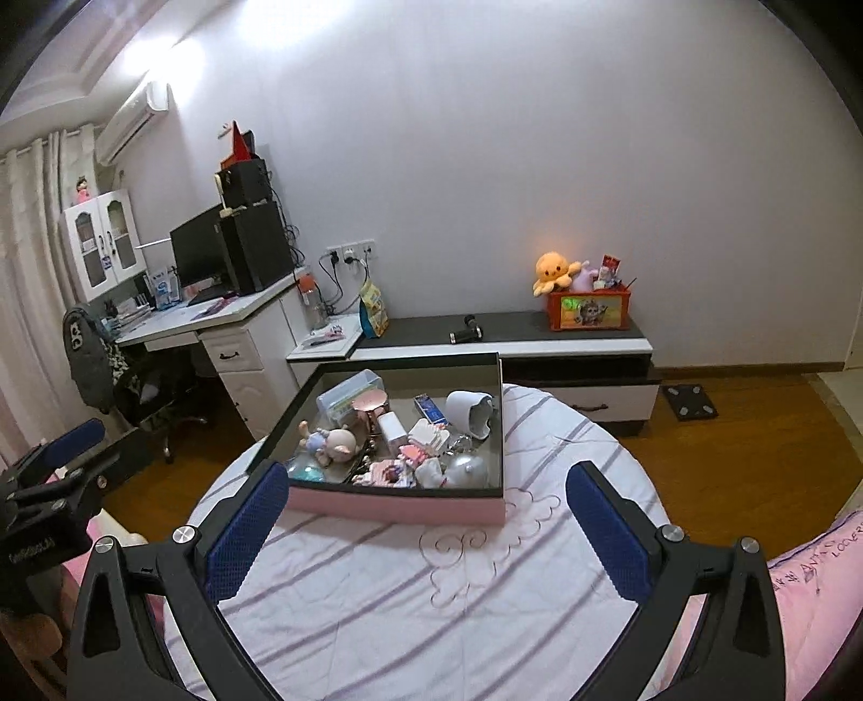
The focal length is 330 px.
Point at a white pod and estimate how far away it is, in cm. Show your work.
Location: (471, 413)
Opposite edges: (444, 410), (490, 417)
Apparent size = sqrt((490 - 444)**2 + (417 - 410)**2) = 47 px
Real size ~ 5.7 cm
Depth = focal length * real size / apparent size = 330 * 5.7 / 47 = 40.0 cm
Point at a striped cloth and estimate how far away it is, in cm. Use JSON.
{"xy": [432, 583], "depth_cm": 25.1}
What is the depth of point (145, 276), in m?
1.725
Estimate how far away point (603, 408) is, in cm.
116.3
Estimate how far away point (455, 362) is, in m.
0.470
